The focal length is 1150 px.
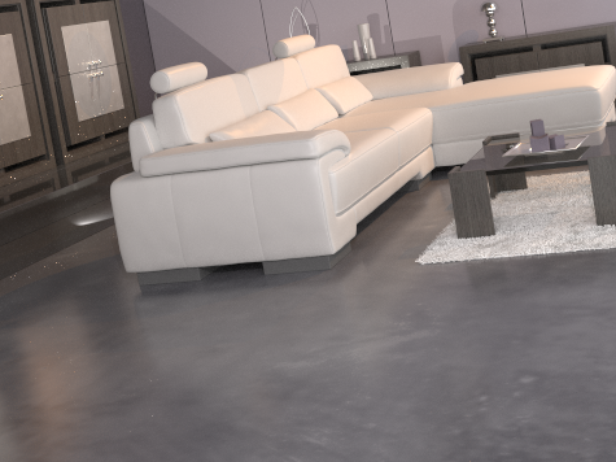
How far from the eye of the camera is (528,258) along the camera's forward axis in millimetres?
4185

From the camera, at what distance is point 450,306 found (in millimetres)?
3761

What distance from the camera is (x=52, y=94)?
7089 millimetres

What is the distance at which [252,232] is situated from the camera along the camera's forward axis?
15.0ft

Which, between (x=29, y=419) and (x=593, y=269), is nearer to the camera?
(x=29, y=419)

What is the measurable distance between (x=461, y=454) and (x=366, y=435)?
29 cm

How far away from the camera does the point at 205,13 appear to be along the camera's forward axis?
8966mm

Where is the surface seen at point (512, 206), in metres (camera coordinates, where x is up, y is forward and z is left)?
(0.11, 5.04, -0.90)

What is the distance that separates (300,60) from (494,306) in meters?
2.95

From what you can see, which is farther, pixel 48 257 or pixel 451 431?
pixel 48 257

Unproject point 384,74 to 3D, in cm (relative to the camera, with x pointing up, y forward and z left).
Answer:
(95, 692, -47)

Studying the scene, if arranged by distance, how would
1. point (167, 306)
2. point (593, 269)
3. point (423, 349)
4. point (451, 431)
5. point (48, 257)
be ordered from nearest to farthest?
point (451, 431) → point (423, 349) → point (593, 269) → point (167, 306) → point (48, 257)

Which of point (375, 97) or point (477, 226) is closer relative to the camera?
point (477, 226)

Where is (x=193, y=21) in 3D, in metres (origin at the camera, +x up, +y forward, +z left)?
(1.66, 9.01, 0.91)

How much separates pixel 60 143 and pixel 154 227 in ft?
8.69

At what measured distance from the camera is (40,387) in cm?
368

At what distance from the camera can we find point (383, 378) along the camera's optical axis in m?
3.20

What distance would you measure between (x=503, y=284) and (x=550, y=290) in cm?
20

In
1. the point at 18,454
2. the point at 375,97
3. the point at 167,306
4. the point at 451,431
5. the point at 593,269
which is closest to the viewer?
the point at 451,431

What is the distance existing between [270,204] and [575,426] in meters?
2.08

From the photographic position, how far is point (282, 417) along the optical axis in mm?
3050

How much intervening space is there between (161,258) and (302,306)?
90 cm

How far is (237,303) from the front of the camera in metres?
4.29
